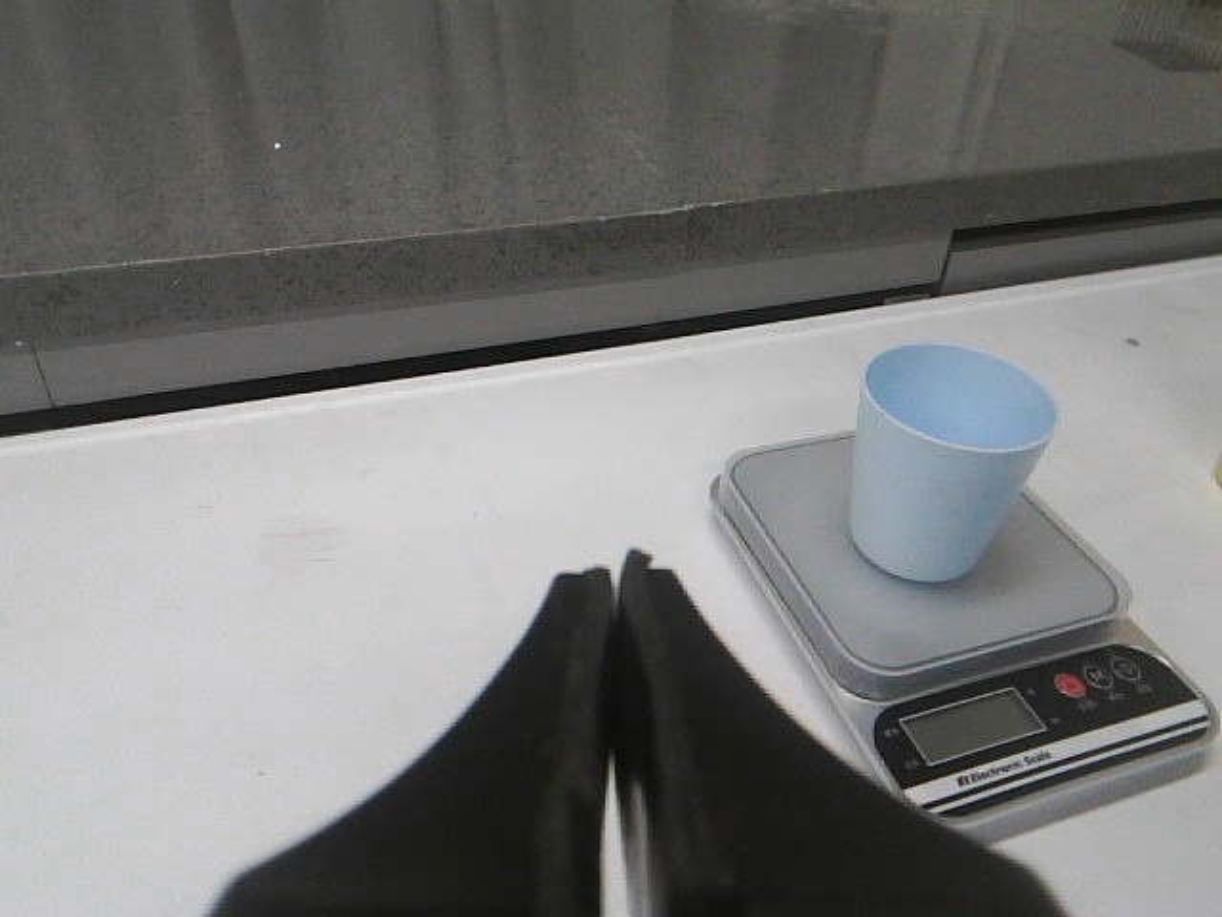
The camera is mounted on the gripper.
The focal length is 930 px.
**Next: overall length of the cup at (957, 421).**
About 102 mm, I think.

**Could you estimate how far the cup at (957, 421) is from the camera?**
I'd estimate 419 mm.

